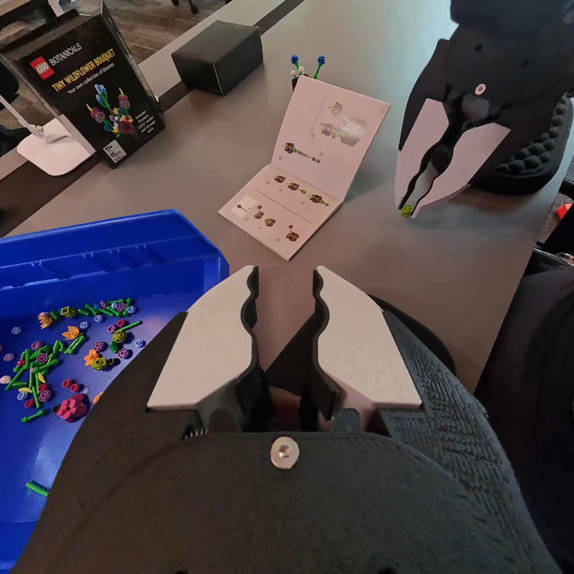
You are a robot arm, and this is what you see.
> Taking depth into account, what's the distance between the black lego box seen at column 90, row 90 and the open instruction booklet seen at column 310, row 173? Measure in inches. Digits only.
11.8
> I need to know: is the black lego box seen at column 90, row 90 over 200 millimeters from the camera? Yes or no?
yes
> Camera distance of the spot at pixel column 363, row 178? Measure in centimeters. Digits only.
30.2
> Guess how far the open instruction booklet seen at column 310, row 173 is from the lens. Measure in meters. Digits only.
0.302
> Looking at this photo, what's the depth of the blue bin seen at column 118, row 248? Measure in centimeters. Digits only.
20.0
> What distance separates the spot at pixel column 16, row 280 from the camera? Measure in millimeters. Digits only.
221
